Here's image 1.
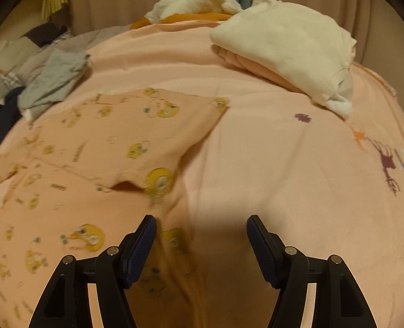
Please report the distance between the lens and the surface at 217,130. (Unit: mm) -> 186 millimeters
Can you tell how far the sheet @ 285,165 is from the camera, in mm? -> 151 millimeters
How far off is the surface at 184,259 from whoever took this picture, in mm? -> 102 millimeters
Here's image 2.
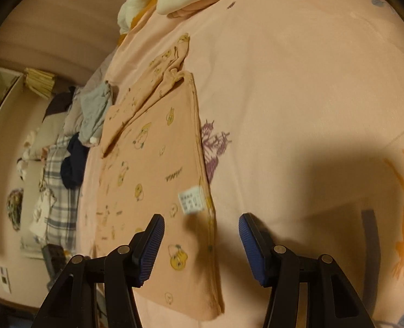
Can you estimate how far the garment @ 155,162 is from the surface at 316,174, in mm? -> 173 millimeters
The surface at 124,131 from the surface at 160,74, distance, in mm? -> 151 millimeters
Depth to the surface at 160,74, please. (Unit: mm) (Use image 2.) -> 255 millimeters
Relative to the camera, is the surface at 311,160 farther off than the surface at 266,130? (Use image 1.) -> no
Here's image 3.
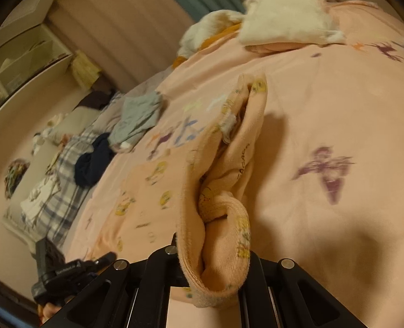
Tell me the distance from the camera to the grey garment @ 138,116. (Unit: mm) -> 611 millimeters
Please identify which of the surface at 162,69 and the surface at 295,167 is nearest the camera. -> the surface at 295,167
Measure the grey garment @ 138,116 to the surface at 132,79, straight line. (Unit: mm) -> 1072 millimeters
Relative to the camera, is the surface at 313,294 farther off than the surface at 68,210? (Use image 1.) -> no
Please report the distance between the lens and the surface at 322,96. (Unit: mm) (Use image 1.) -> 206 millimeters
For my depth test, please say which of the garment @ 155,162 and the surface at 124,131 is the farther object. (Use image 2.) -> the surface at 124,131
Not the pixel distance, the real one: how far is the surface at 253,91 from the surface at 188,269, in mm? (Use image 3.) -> 150 millimeters
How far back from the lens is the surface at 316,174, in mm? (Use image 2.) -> 82 millimeters
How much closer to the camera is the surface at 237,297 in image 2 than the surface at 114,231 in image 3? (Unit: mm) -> 160 millimeters
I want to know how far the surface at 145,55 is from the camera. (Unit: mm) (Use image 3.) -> 1174 millimeters
